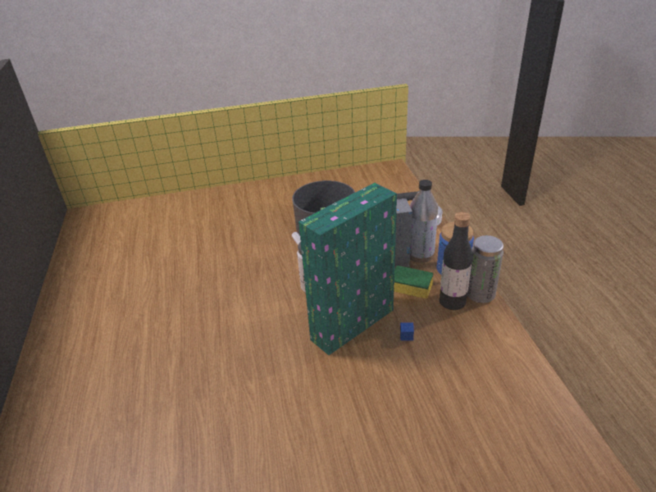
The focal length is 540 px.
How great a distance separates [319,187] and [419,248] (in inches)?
14.06

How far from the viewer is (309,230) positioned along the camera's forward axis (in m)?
0.952

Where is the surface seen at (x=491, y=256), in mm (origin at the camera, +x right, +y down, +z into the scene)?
(343, 21, 1133)

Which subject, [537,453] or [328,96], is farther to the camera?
[328,96]

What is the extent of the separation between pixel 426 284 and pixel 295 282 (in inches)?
12.31

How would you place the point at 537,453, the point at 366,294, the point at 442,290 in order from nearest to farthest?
the point at 537,453 → the point at 366,294 → the point at 442,290

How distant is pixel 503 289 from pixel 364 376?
5.167 ft

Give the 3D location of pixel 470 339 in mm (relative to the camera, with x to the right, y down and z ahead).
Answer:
(297, 196, 1130)

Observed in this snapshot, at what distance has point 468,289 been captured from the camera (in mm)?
1217

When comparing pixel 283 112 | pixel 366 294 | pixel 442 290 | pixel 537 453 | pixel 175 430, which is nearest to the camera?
pixel 537 453

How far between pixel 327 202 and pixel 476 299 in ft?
1.735

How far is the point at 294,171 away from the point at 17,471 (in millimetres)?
1097

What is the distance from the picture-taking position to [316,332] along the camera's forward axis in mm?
1111

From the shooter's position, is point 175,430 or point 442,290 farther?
point 442,290

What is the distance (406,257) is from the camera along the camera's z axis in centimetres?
129.7

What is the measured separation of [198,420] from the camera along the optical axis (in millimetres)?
1003

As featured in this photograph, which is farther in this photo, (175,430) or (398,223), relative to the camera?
(398,223)

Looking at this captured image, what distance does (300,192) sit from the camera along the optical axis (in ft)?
4.870

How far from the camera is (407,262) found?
130.6 cm

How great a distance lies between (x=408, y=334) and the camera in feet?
3.692

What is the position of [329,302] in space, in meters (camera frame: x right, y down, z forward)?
(0.002, 0.107, 1.033)

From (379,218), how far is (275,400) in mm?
399

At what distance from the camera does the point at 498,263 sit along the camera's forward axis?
114.9 cm
